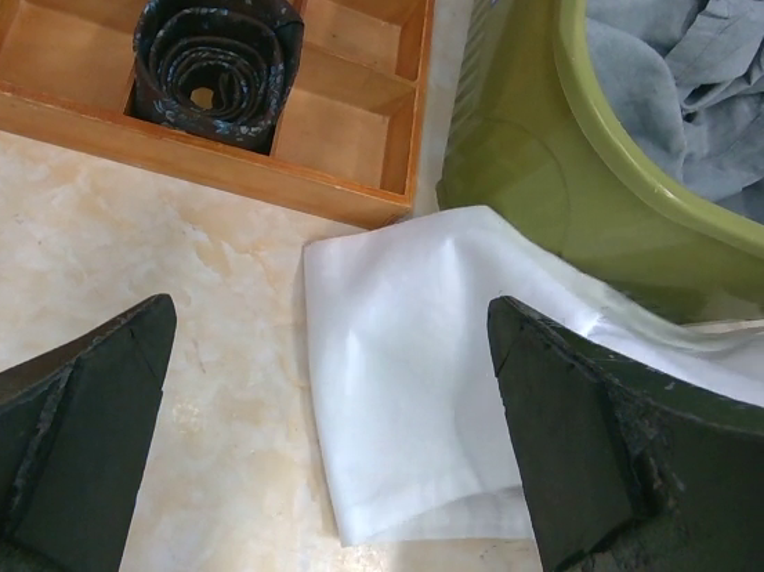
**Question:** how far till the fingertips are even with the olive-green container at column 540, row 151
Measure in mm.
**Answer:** About 125 millimeters.

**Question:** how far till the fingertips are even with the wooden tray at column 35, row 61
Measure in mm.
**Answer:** About 207 millimeters.

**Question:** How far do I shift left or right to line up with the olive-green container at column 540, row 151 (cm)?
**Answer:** Just about 10.2 centimeters to the right.

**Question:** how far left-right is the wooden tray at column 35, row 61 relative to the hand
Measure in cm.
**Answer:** Looks like 18.0 centimeters to the left.

